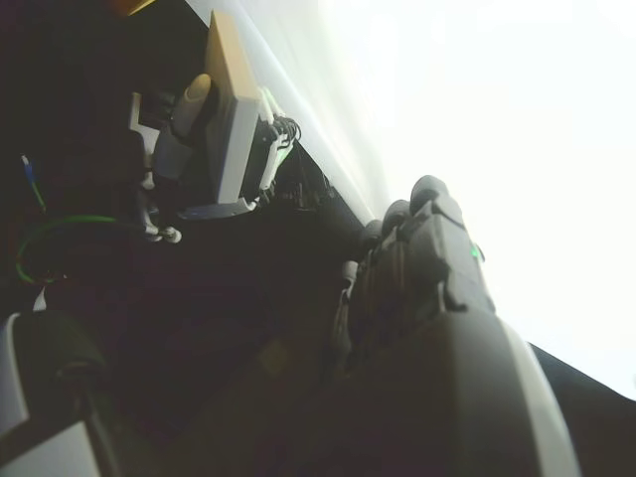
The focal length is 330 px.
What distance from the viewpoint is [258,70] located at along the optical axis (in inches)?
17.60

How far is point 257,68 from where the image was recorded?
0.444 meters
